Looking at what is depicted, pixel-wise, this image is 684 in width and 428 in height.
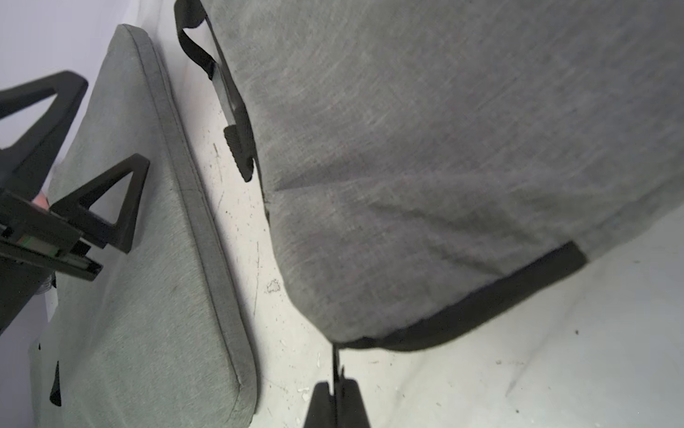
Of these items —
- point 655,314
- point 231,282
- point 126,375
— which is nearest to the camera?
point 655,314

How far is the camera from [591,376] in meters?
0.122

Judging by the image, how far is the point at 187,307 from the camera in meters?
0.245

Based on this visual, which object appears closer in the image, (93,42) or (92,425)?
(92,425)

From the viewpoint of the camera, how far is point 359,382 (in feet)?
0.608

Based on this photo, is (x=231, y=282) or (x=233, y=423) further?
(x=231, y=282)

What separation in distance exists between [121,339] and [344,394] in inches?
12.36

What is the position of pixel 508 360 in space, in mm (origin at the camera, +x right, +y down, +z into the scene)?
(74, 61, 139)

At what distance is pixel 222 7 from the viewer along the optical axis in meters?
0.210

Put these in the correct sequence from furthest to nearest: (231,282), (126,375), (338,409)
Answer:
1. (126,375)
2. (231,282)
3. (338,409)

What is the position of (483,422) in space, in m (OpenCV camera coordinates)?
(0.066, 0.090, 0.144)

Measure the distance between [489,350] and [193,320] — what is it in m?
0.209

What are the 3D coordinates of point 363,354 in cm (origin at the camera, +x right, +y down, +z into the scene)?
(1.3, 7.9, 18.5)

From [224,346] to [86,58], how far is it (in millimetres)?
500

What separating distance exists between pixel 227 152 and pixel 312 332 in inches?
6.37

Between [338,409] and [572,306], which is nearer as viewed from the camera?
[338,409]

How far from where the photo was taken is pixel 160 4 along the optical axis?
375 mm

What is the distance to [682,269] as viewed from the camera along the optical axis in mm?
110

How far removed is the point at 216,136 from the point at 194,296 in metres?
0.134

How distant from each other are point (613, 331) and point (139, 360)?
344 mm

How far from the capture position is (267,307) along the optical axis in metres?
0.237

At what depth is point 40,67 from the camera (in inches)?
17.74

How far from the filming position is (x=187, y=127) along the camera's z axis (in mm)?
318
